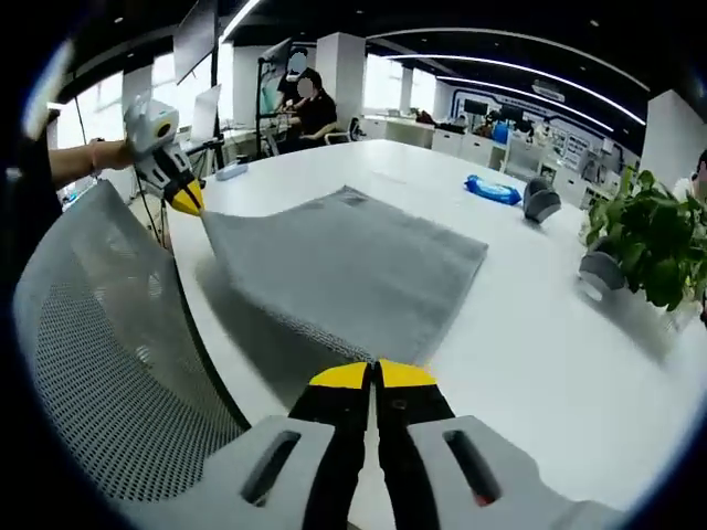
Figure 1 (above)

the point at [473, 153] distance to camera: 92.1 in
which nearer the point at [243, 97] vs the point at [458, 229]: The point at [458, 229]
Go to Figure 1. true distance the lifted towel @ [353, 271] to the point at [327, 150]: 32.4 in
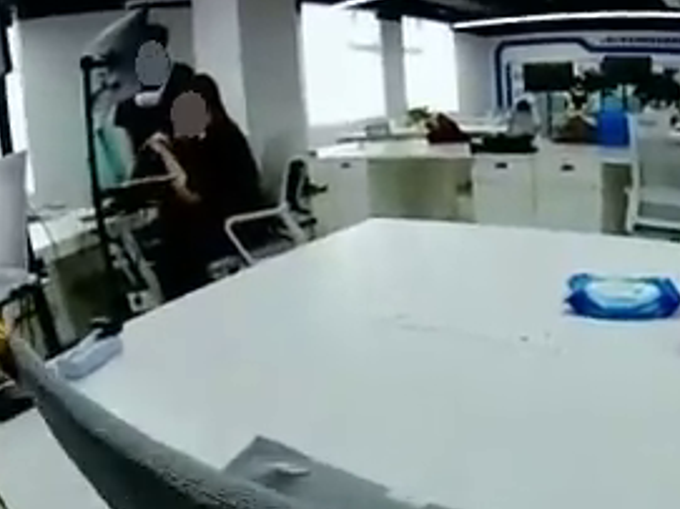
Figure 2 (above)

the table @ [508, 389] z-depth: 21.7 in
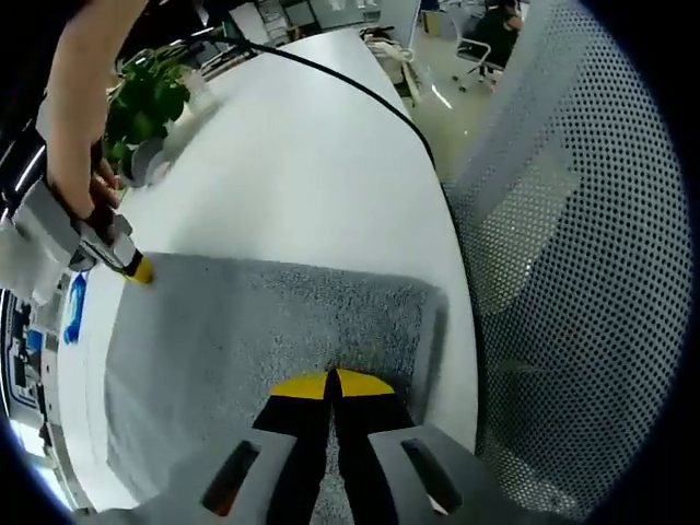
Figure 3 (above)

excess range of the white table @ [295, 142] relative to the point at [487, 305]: 3.8 in
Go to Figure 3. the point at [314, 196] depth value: 7.4 in
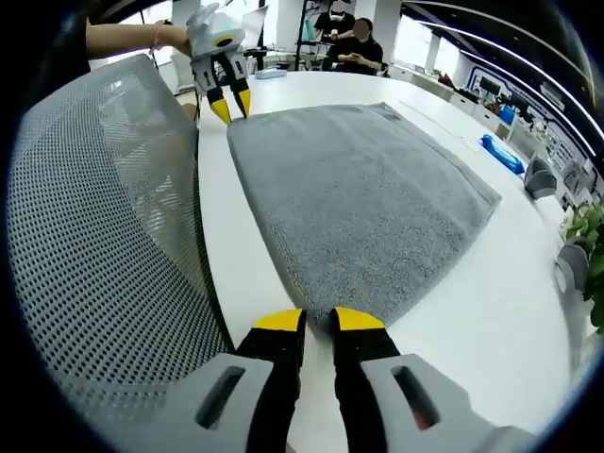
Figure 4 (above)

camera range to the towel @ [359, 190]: 8.1 in
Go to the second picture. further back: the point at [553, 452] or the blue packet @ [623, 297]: The blue packet @ [623, 297]
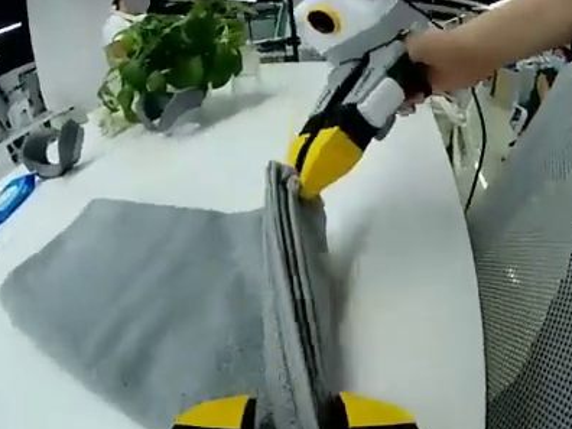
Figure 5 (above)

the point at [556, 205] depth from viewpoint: 6.2 in
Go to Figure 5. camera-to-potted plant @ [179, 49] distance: 21.7 in
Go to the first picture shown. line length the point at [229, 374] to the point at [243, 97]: 196.6 in
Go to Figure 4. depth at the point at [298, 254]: 6.1 in
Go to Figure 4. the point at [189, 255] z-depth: 5.8 in
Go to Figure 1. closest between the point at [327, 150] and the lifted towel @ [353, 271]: The lifted towel @ [353, 271]
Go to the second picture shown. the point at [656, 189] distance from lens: 95.1 in
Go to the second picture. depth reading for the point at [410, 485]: 16.8 in
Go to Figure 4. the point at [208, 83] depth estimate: 8.6 in
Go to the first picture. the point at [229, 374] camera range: 7.1 in
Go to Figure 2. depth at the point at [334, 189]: 149.1 in
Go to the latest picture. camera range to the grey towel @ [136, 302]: 8.1 in
